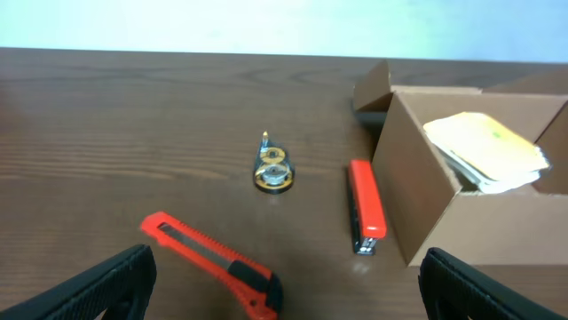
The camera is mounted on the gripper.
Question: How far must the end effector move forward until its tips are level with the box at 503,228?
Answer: 10.0 cm

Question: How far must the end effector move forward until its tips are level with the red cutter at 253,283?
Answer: 8.8 cm

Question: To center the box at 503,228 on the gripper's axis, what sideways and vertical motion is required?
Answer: right by 16.4 cm / down by 6.8 cm

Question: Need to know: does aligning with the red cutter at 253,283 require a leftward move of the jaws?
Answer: yes

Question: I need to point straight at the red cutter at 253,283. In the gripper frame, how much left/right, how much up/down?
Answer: left by 2.5 cm / down by 11.1 cm

